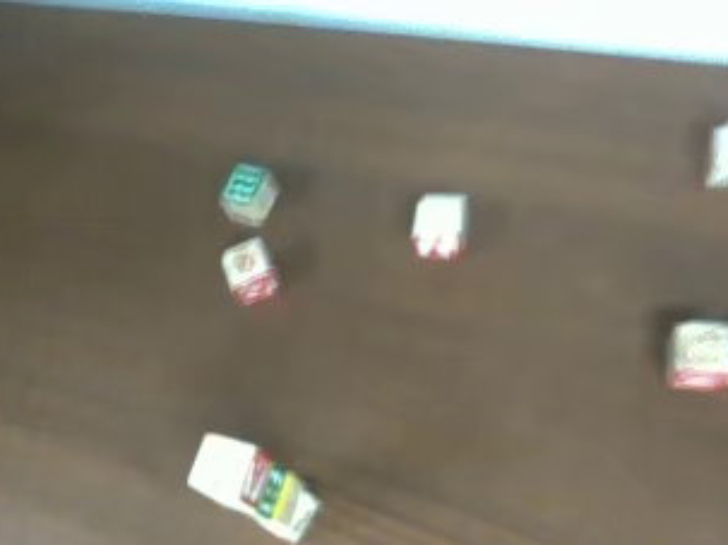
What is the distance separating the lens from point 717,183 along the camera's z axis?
22.48 inches

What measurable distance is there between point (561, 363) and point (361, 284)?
0.151 meters

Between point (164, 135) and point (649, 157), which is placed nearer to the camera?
point (649, 157)

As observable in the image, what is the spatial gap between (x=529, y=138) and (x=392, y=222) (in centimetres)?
12.3

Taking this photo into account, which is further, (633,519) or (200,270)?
(200,270)

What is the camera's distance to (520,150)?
614 mm

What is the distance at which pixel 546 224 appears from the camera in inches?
22.82

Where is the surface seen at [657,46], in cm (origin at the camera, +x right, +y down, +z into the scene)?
(22.1, -17.1, 62.8)

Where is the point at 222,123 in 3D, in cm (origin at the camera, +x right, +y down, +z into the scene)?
(-12.6, -13.0, 68.5)

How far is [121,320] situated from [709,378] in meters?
0.417

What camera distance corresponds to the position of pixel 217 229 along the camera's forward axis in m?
0.630

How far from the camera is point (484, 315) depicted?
553 mm

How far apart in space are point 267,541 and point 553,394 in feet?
0.687

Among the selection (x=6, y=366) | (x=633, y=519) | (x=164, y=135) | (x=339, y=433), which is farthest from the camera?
(x=164, y=135)

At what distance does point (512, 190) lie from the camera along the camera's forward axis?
0.598 meters

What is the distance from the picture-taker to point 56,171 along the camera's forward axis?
0.695 metres

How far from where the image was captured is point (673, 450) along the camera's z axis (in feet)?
1.601

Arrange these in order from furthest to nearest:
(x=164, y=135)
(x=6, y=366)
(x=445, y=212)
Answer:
(x=164, y=135), (x=6, y=366), (x=445, y=212)

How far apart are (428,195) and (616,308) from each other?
161mm

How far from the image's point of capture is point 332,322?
0.570 metres

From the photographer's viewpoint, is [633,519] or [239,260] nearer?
[633,519]

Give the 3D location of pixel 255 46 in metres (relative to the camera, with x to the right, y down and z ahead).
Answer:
(-0.101, -0.207, 0.723)

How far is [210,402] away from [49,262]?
0.208 meters
